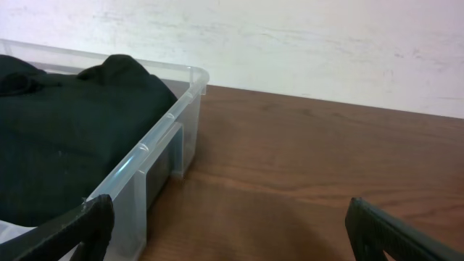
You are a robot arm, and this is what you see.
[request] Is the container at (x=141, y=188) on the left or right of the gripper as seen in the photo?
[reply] Left
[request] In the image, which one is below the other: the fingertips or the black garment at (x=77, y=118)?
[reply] The fingertips
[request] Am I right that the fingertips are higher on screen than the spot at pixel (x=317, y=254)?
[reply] Yes
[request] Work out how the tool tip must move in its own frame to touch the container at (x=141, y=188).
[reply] Left: 7.7 centimeters, down: 5.8 centimeters and forward: 9.0 centimeters
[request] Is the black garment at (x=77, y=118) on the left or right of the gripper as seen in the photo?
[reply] Left
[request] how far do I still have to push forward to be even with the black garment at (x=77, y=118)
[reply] 12.9 centimeters
